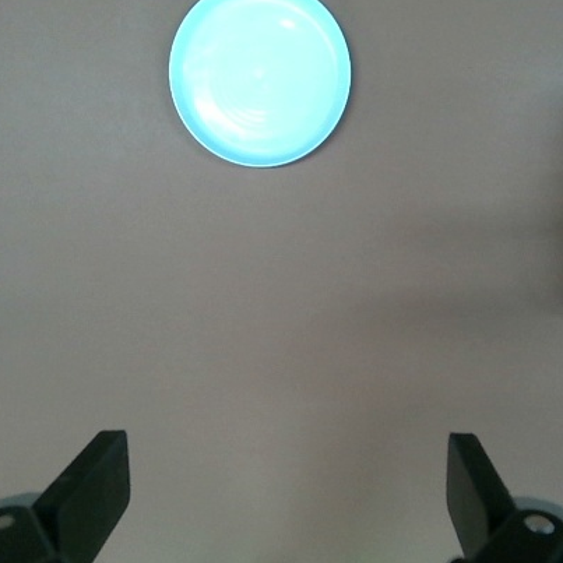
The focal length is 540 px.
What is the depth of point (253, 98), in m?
0.565
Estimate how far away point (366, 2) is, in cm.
55.4
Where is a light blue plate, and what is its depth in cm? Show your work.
Pixel: (259, 64)
Edges: (194, 6), (325, 138)
Apparent size = sqrt((325 - 194)**2 + (138 - 6)**2) = 186 px
Actual size ~ 18.5 cm
Depth = focal length * actual size / apparent size = 540 * 18.5 / 186 = 53.7 cm
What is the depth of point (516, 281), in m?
0.606
